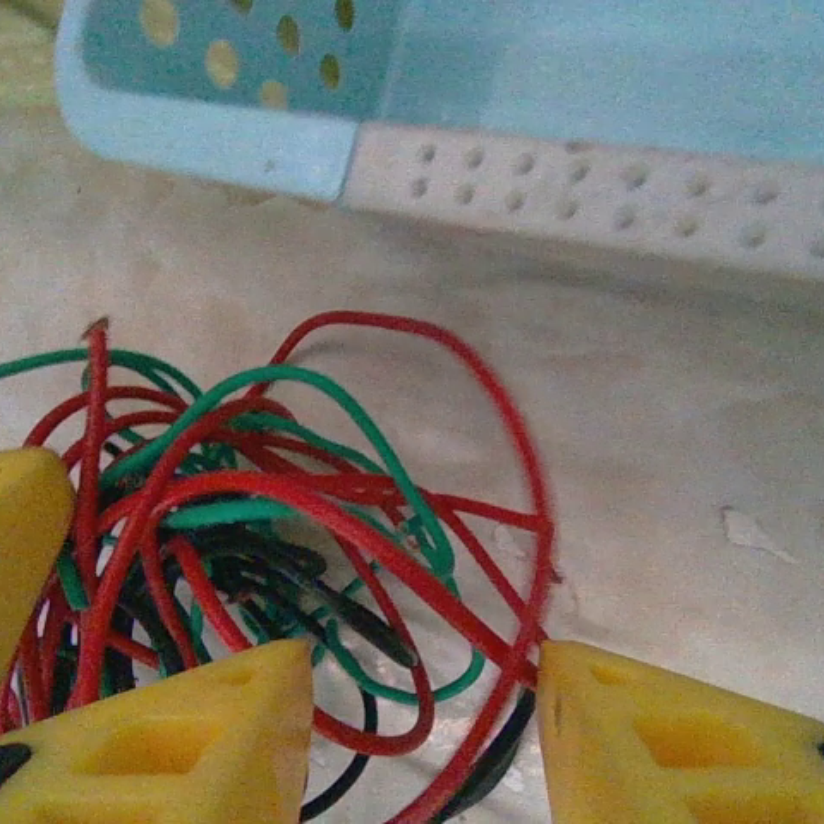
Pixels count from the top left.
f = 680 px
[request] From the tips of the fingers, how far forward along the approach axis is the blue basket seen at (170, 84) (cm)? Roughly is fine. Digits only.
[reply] 7
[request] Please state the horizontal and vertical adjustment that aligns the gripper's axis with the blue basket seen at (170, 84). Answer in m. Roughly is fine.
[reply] left by 0.05, up by 0.07
